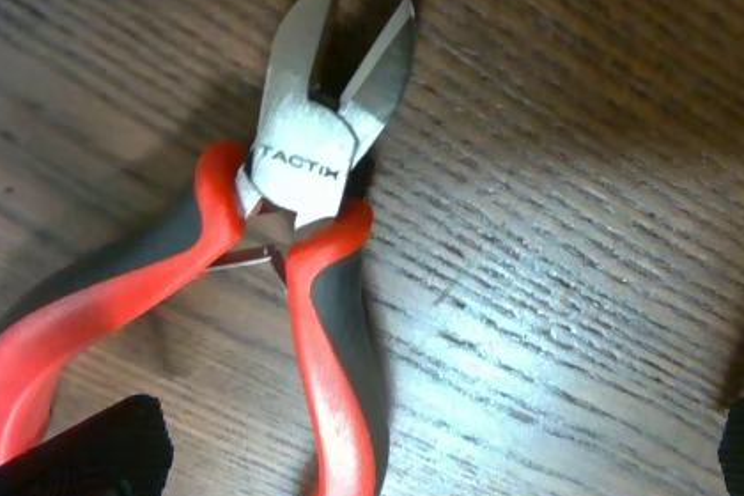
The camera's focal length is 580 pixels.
### To push the pliers located at (x=282, y=179) toward the handle located at (x=101, y=291), which side of the pliers located at (x=282, y=179) does my hand go on, left or right, from the camera's view? Format: JSON
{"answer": "right"}

### Suppose someone exchanges the positions of the pliers located at (x=282, y=179) and the handle located at (x=101, y=291); where would the handle located at (x=101, y=291) sit relative to the pliers located at (x=282, y=179) in the photo, left or right? Format: JSON
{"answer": "right"}

### Which side of the photo, top or bottom, should a crop start from so that the pliers located at (x=282, y=179) disappears before the handle located at (x=101, y=291)? Format: JSON
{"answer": "top"}

### After mirroring the image left-to-right, which would appear higher, the handle located at (x=101, y=291) or the pliers located at (x=282, y=179)? Format: JSON
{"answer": "the pliers"}

